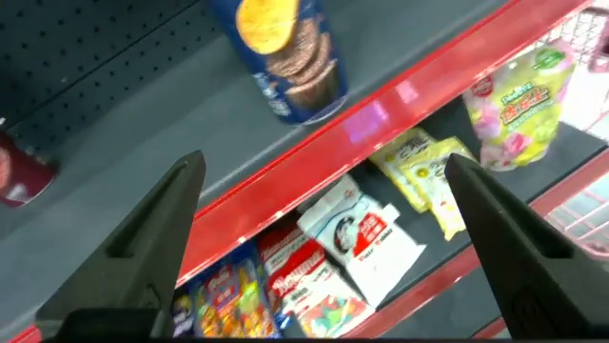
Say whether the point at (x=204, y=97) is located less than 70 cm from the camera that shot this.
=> yes
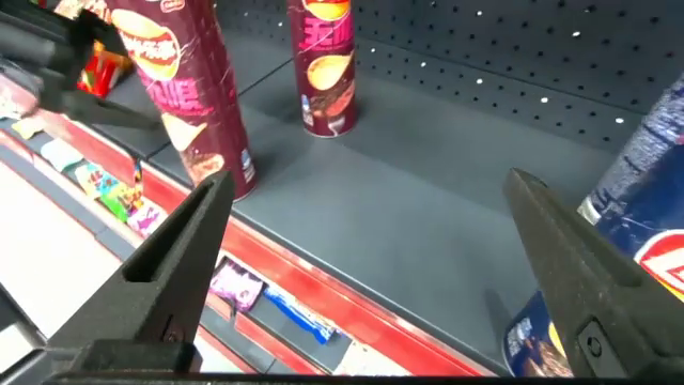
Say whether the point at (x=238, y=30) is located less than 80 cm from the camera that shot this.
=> yes
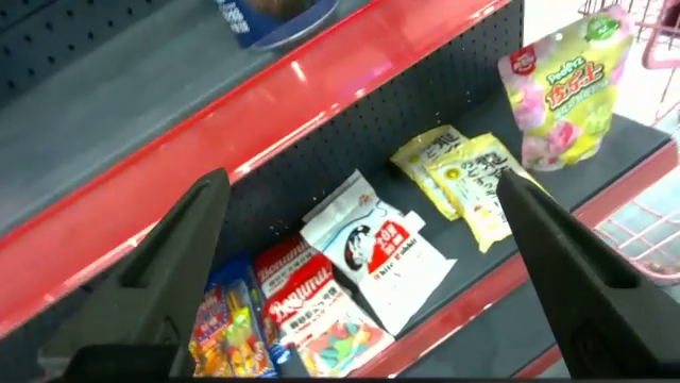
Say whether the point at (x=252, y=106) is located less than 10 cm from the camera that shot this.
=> no
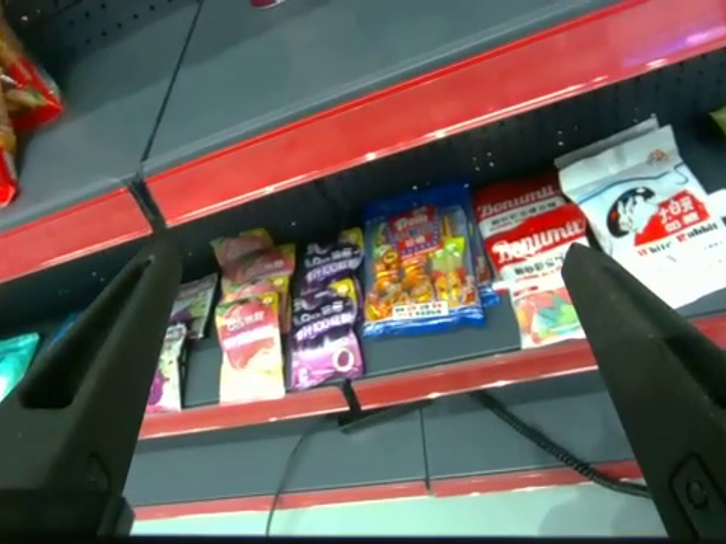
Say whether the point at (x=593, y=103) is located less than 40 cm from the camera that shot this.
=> no
